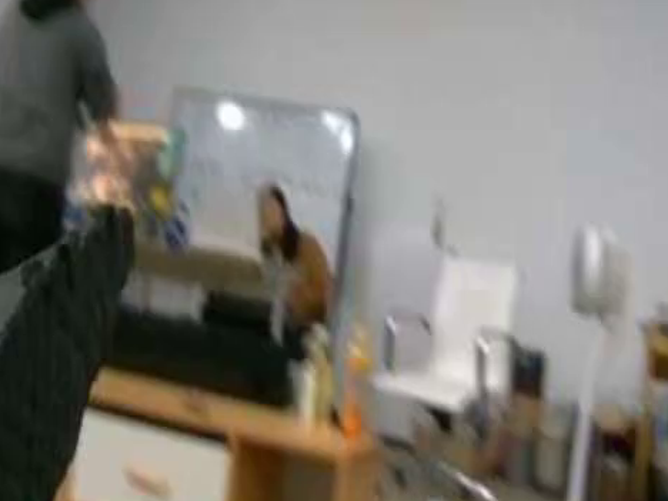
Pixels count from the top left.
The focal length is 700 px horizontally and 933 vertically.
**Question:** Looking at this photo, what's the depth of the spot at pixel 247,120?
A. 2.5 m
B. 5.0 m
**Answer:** B

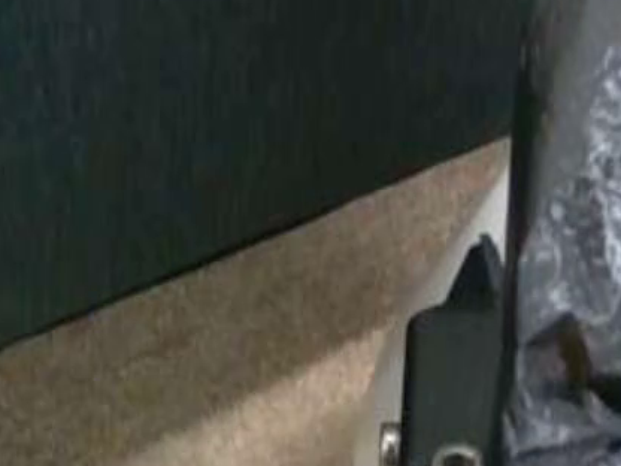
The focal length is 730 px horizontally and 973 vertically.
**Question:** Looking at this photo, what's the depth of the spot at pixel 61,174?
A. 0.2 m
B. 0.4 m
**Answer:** A

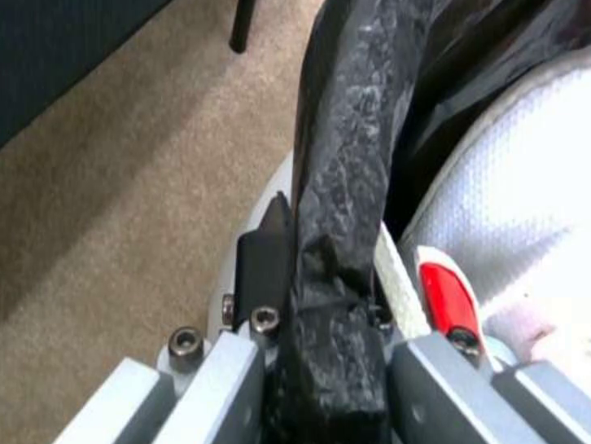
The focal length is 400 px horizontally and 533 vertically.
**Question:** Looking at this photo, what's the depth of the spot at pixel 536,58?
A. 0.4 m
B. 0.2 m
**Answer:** B

